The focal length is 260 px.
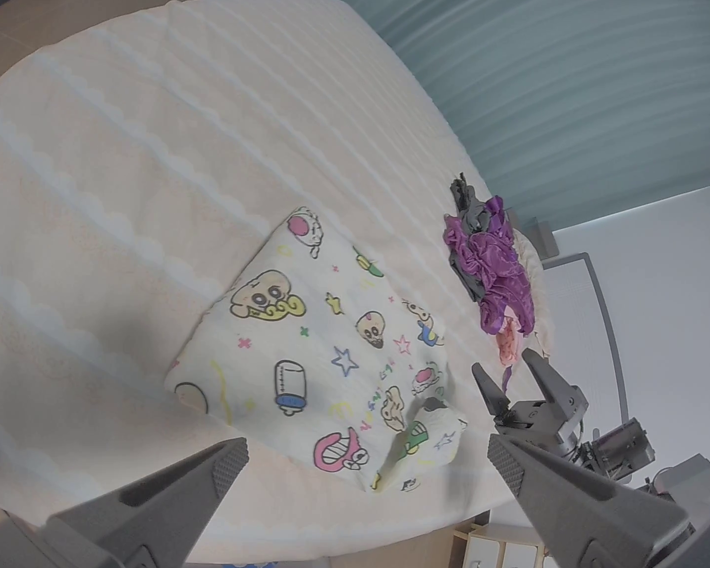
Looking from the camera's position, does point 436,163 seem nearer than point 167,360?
No

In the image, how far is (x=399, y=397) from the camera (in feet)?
0.810

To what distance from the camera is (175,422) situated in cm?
12.8

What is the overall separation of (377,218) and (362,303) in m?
0.169

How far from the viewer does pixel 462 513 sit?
1.027 ft

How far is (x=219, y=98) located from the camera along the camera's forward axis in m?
0.235

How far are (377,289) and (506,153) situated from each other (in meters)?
1.650

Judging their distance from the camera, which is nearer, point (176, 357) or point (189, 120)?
point (176, 357)

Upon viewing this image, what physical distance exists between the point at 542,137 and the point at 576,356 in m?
1.319

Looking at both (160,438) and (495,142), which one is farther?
(495,142)

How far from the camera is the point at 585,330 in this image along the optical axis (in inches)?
48.12

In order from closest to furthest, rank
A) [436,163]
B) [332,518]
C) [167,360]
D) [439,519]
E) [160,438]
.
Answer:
[160,438] < [167,360] < [332,518] < [439,519] < [436,163]

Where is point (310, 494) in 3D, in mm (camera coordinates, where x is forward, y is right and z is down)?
(169, -39, 171)

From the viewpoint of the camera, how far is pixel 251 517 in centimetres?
13.1

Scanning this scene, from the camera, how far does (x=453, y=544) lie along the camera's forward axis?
2.854ft

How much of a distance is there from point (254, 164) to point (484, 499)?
2.244 feet

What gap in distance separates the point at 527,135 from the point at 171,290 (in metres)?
1.789

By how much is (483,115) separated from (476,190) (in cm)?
62.4

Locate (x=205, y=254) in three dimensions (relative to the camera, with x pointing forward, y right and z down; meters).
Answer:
(0.184, -0.115, -0.025)

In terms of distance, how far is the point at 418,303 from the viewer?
379 mm

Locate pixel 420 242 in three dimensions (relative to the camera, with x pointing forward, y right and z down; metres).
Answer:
(0.445, 0.114, -0.074)

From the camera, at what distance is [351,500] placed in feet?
0.629

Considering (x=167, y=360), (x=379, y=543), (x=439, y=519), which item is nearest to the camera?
(x=167, y=360)
